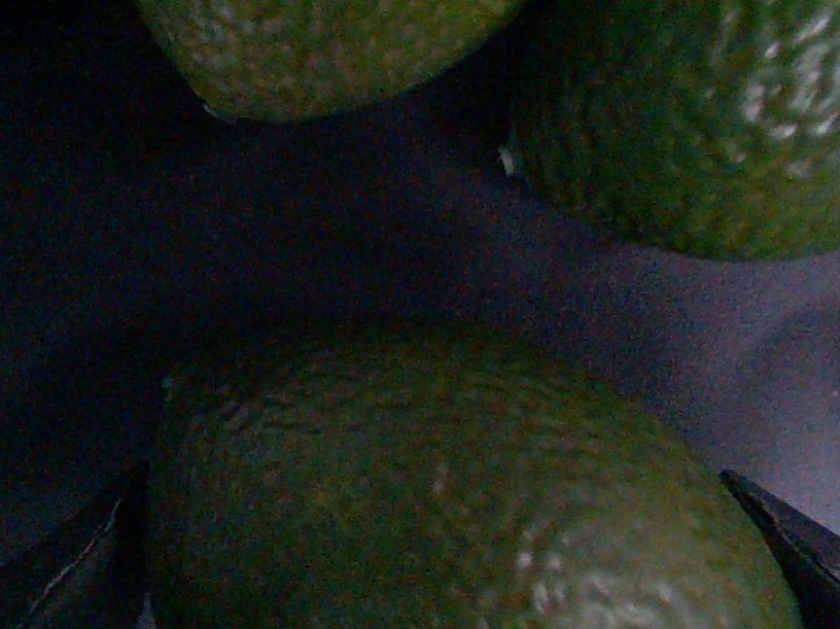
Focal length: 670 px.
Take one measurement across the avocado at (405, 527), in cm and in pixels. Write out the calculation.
True span ≈ 7.0 cm
Edges: (150, 527), (755, 527)
Apparent span = 755 - 150 = 605 px
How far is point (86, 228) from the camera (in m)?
0.117
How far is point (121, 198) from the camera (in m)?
0.116
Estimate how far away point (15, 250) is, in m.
0.118
